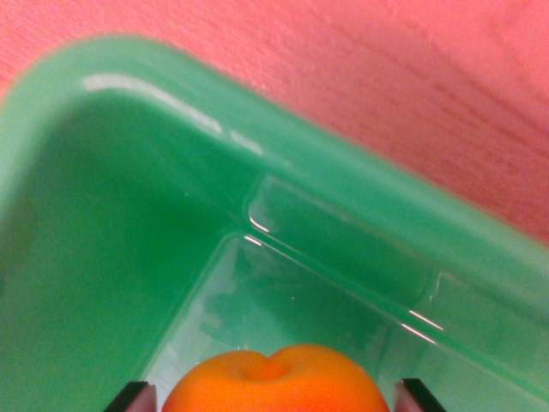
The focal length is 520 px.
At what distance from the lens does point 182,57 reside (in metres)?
0.09

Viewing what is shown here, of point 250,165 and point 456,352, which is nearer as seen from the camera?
point 250,165

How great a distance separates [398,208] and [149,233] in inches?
3.61

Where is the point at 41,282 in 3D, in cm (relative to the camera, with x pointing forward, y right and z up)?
(11.9, -5.3, -1.6)

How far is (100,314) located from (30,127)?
79 millimetres

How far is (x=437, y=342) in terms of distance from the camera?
212mm

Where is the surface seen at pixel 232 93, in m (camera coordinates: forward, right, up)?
(0.092, -0.008, 0.021)

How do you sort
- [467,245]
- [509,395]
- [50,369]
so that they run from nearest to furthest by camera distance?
[467,245]
[50,369]
[509,395]

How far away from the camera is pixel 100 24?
0.23 m

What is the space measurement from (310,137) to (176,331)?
0.490ft

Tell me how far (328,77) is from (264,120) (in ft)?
0.45

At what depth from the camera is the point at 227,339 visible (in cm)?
21.7

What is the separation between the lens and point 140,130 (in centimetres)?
10.6

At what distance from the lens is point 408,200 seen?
3.53 inches

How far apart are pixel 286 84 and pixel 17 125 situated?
0.467 ft

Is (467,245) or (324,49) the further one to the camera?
(324,49)

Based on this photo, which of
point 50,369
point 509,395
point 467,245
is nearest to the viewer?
point 467,245

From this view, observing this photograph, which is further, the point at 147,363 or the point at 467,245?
the point at 147,363

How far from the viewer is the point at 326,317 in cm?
21.5

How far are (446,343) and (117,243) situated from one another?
13.9cm

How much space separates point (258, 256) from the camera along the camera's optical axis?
0.22m

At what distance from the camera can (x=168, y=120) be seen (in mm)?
98

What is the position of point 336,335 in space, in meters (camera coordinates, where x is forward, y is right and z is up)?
(0.215, 0.024, -0.050)
